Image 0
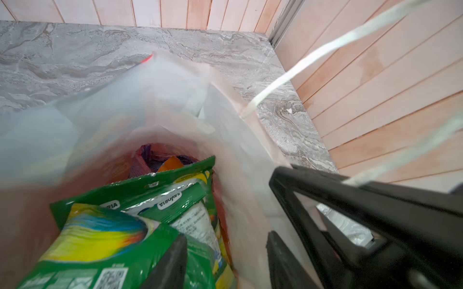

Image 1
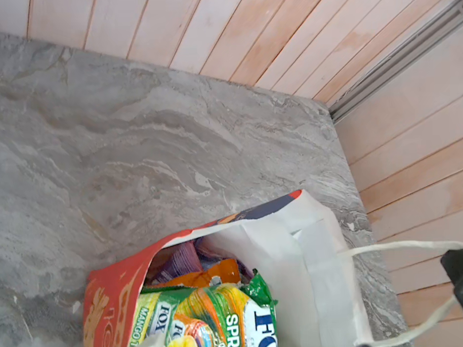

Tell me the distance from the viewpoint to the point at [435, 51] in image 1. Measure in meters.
0.708 metres
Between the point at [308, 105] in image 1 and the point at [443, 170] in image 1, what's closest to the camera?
the point at [443, 170] in image 1
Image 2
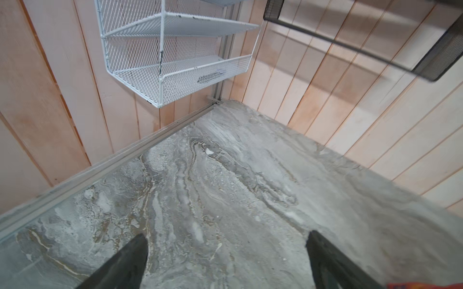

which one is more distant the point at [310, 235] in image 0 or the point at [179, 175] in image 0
the point at [179, 175] in image 0
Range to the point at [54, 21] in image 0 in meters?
0.359 metres
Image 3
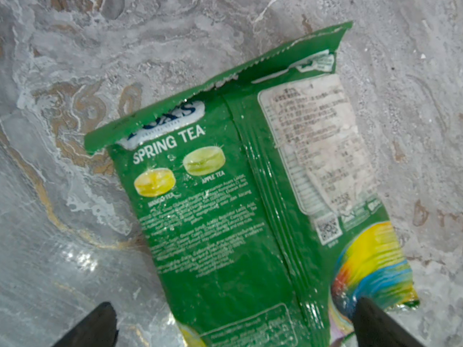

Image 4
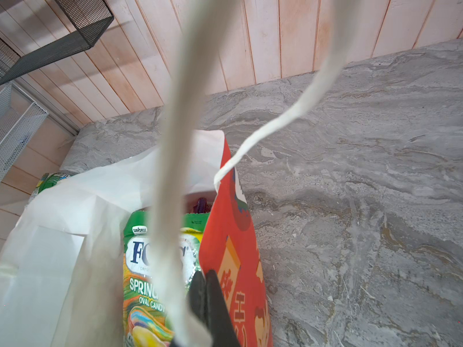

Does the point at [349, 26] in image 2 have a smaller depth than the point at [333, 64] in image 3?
no
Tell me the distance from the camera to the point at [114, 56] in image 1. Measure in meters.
0.569 metres
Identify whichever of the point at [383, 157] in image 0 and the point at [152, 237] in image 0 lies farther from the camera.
the point at [383, 157] in image 0
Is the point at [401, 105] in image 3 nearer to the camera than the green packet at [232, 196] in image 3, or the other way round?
the green packet at [232, 196] in image 3
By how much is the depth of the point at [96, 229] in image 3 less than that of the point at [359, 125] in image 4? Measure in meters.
0.284 metres
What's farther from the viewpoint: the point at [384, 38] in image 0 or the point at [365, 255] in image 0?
the point at [384, 38] in image 0
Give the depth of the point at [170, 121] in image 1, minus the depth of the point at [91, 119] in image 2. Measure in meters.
0.267 metres
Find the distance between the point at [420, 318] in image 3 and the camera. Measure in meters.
0.161 metres
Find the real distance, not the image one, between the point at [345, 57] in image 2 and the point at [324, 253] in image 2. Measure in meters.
0.526 metres
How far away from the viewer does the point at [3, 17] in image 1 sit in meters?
0.467 metres
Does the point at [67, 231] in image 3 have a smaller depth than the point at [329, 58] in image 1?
yes
